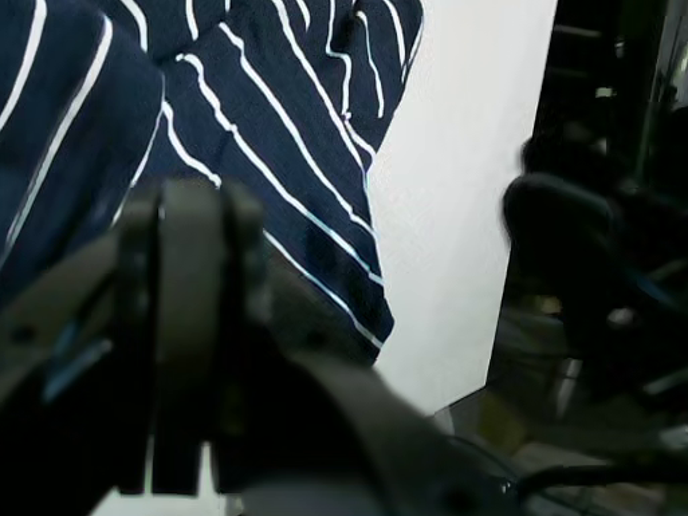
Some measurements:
Operator: How much distance separates the camera from the spot at pixel (x=372, y=436) (centimeters)?
Robot: 7.3 cm
Operator: Which one's further back, the spot at pixel (x=256, y=22) or the spot at pixel (x=166, y=2)?
Robot: the spot at pixel (x=256, y=22)
Operator: dist the spot at pixel (x=256, y=10) to the spot at pixel (x=268, y=95) (centimeters)?
Robot: 3.4 cm
